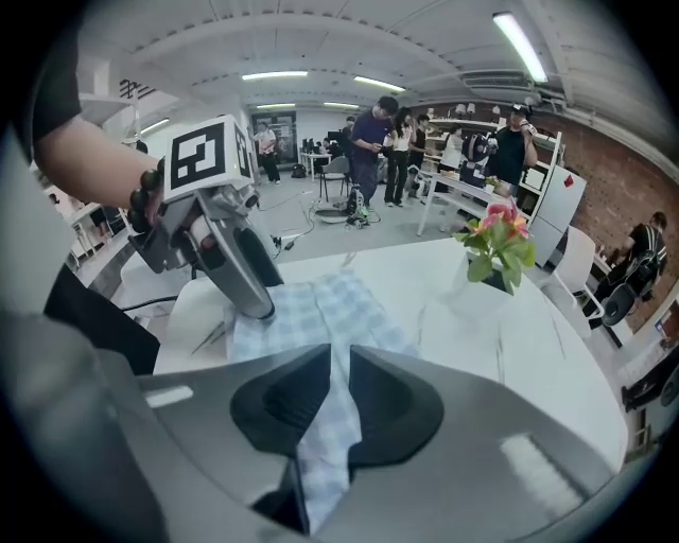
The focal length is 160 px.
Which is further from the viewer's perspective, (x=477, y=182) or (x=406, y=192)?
(x=406, y=192)

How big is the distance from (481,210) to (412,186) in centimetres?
228.4

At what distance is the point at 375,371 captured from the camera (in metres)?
0.076

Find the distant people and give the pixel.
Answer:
[377, 143]

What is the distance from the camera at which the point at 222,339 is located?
0.151 meters

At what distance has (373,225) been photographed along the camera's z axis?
2108 mm

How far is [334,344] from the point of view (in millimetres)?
156

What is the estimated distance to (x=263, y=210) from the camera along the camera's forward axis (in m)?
2.498

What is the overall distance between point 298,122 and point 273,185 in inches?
107.88

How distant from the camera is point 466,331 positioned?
17.6 cm

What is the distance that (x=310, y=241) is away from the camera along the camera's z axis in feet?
5.785

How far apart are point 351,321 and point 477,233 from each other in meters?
0.185

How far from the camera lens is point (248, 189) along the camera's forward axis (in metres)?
0.152

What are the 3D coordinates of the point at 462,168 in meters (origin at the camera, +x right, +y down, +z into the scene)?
(1.171, -0.980, 1.215)

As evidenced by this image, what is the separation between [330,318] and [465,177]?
1841 mm

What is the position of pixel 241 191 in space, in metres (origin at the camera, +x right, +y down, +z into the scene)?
(-0.113, -0.083, 0.149)

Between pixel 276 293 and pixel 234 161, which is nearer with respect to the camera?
pixel 234 161

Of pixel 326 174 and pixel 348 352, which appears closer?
pixel 348 352
